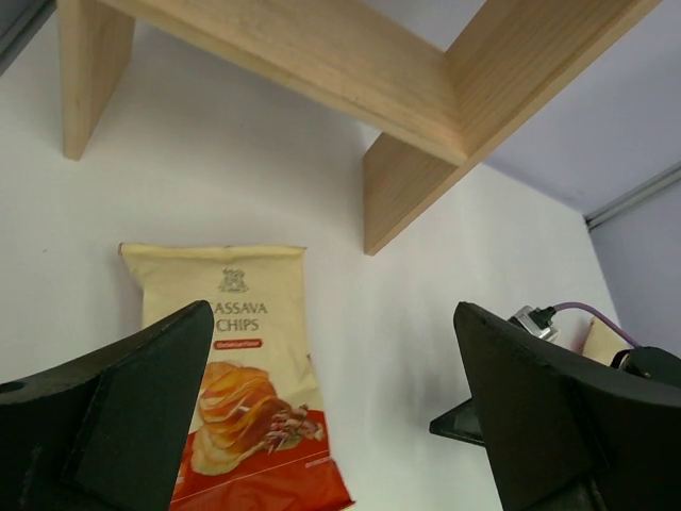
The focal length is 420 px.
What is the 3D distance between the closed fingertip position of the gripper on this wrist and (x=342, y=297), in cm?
39.4

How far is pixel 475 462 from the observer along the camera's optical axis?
1.711 ft

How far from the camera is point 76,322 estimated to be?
380 millimetres

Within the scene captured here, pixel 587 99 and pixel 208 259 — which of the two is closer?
pixel 208 259

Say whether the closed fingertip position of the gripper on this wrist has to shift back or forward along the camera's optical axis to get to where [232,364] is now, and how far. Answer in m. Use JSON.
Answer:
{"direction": "forward", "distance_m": 0.236}

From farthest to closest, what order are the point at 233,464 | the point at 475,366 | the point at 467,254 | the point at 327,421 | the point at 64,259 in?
the point at 467,254 > the point at 327,421 > the point at 64,259 > the point at 233,464 > the point at 475,366

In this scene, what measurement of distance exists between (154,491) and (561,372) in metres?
0.099

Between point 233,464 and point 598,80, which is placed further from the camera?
point 598,80

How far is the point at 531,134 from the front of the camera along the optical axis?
84.4 cm

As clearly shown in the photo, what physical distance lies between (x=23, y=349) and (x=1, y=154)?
210 mm

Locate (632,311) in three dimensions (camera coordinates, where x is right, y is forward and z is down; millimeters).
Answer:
(649, 917, 116)

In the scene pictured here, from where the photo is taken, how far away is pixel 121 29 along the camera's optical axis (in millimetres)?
462

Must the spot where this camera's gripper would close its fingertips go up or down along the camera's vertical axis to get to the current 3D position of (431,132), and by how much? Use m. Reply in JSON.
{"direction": "up", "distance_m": 0.150}

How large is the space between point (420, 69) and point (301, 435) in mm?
422

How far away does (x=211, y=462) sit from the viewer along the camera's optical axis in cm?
34.4

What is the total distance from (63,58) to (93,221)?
6.20 inches

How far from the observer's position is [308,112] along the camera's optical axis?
68.8cm

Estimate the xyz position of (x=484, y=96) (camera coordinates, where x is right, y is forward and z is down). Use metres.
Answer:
(0.151, 0.436, -0.173)

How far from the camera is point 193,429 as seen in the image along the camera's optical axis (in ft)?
1.139

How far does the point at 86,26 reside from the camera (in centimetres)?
34.1

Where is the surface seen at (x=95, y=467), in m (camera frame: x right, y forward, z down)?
(-0.046, 0.076, 0.039)

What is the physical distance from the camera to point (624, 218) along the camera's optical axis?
996mm

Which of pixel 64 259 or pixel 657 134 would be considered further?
pixel 657 134

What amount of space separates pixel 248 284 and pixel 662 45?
775 millimetres

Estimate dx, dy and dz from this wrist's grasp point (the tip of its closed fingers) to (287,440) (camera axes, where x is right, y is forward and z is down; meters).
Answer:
(-0.049, 0.239, 0.150)

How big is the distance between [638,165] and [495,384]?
3.393 ft

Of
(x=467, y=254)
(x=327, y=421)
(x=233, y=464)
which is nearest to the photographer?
(x=233, y=464)
